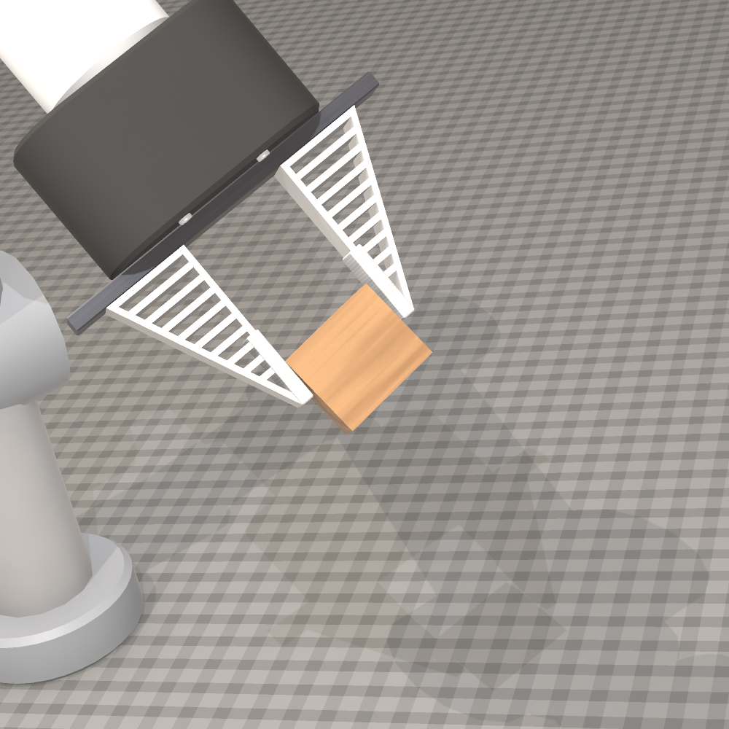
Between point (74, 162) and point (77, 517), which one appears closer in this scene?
point (74, 162)

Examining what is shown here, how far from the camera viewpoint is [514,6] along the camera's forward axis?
6.594ft

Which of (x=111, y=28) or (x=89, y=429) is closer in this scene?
(x=111, y=28)

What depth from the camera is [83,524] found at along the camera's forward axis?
122.1 centimetres

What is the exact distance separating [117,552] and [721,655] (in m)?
0.379

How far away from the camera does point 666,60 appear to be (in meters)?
1.767

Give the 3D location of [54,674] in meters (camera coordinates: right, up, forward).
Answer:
(-0.184, -0.184, 1.065)

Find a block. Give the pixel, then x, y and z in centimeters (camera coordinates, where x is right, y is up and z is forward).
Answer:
[357, 359], at (-0.2, 0.2, 61.0)

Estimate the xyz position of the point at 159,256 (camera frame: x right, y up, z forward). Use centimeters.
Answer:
(-6.9, 3.6, 60.3)

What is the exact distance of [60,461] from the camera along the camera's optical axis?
4.282 ft

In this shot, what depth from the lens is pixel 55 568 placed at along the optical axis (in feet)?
3.495

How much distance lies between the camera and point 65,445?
132.5 cm

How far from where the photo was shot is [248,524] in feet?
3.866

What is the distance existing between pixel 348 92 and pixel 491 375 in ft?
2.243

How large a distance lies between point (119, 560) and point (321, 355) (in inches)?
20.89

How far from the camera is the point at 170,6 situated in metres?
2.294

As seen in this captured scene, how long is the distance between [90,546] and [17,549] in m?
0.084

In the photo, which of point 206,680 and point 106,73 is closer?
point 106,73
